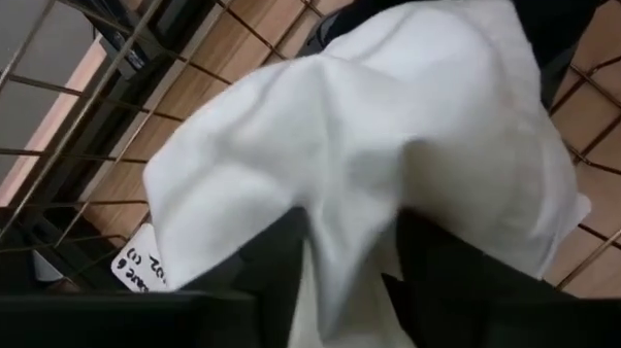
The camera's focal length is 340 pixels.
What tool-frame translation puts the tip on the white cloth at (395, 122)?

Looks like 0.3 in right, 1.5 in up and 0.5 in back.

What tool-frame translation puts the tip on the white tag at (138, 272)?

Looks like 4.6 in left, 2.5 in down and 2.4 in forward.

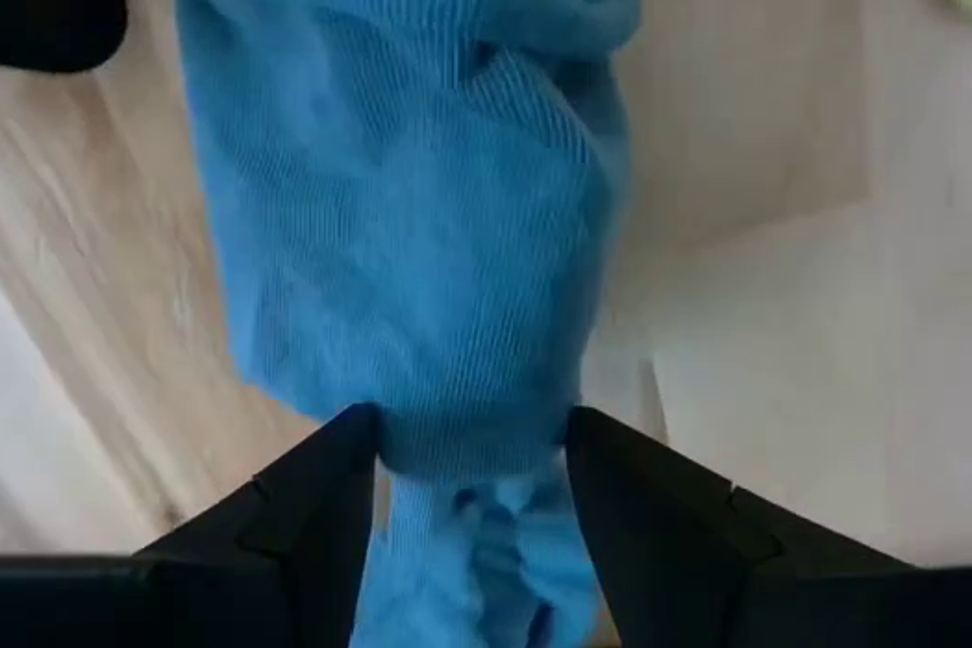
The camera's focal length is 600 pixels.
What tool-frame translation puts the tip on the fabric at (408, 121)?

Looks like 0.4 in left, 2.2 in up and 0.3 in back.

